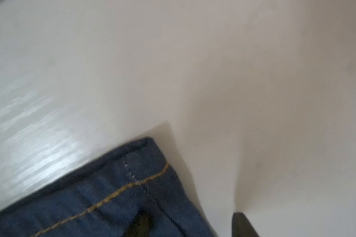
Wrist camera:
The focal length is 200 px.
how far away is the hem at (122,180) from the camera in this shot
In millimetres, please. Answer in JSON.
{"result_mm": 87}
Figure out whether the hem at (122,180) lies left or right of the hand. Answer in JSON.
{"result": "left"}
